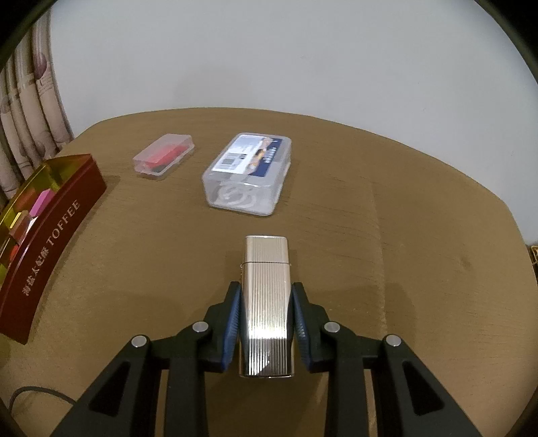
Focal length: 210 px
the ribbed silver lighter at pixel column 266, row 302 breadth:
2.5 cm
